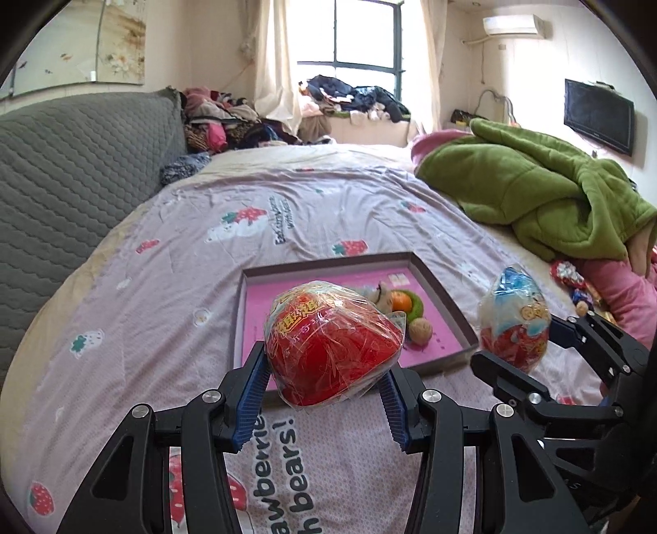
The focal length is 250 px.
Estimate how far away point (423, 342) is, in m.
0.298
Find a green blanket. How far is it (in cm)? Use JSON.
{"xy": [534, 197], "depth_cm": 47.7}
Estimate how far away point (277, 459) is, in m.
0.200
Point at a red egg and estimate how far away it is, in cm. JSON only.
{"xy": [328, 350], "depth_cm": 8.4}
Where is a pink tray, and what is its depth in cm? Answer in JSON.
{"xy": [447, 304], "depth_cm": 34.2}
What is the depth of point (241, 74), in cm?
179.4
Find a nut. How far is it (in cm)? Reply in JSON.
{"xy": [420, 330], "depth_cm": 29.9}
